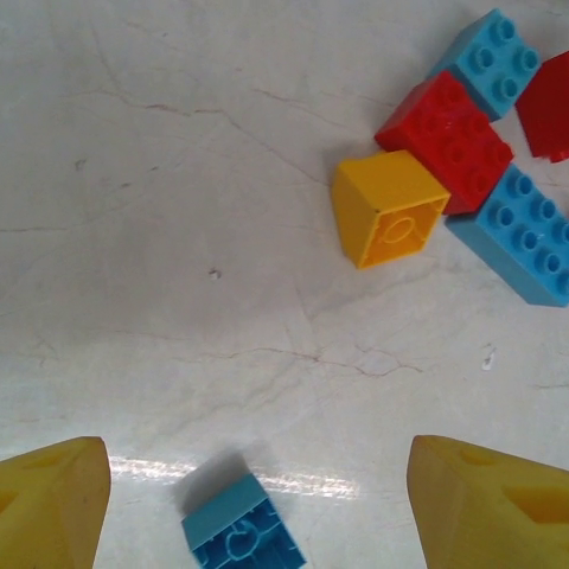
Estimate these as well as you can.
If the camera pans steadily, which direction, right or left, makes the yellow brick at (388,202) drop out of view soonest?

left

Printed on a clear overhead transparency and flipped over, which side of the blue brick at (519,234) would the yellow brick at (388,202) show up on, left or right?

right

